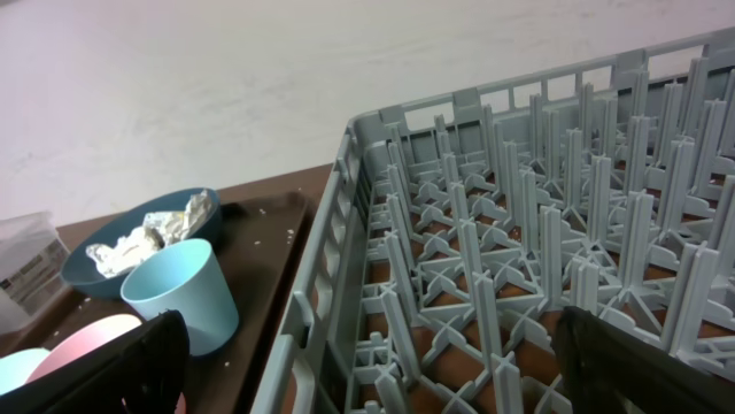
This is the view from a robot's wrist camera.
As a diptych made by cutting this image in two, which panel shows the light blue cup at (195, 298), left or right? left
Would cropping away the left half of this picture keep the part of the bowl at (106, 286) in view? no
